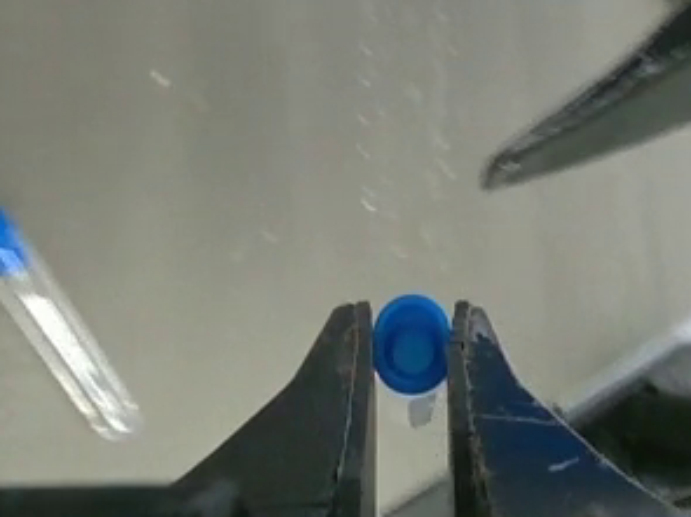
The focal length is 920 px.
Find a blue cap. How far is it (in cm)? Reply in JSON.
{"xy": [411, 333], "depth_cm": 12.8}
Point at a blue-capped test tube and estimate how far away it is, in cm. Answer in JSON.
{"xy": [10, 267], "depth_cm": 25.9}
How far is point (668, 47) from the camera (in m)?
0.195
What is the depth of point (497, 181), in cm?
22.6
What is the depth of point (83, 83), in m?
0.279
